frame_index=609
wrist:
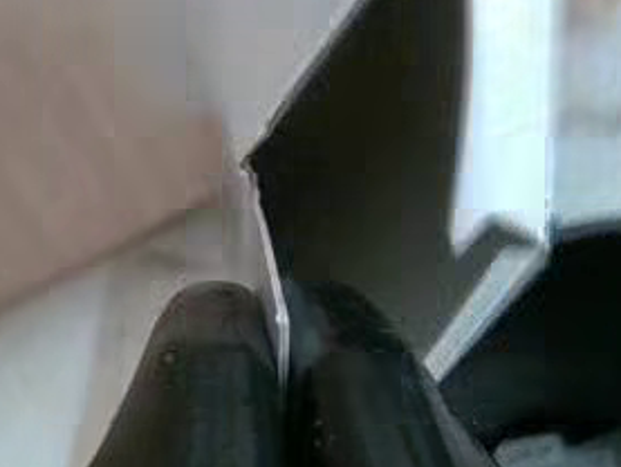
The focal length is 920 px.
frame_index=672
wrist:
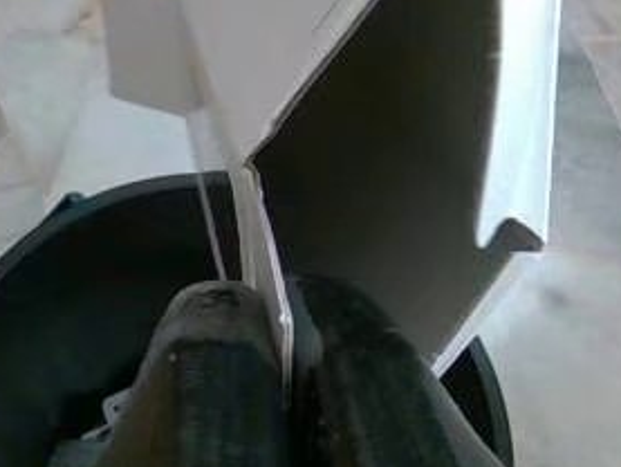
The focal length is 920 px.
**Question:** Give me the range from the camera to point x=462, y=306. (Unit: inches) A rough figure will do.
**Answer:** 4 inches

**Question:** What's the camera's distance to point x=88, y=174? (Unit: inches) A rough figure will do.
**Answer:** 30 inches

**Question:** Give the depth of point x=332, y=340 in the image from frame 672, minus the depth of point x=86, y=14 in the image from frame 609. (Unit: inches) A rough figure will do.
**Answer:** -18 inches

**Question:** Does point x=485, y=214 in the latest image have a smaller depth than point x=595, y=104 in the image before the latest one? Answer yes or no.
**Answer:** Yes

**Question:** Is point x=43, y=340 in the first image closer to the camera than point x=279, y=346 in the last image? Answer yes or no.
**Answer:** No

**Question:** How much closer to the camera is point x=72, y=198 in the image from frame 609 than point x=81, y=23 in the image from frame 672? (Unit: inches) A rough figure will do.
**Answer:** 5 inches

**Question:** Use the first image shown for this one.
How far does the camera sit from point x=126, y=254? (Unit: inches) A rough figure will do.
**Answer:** 33 inches

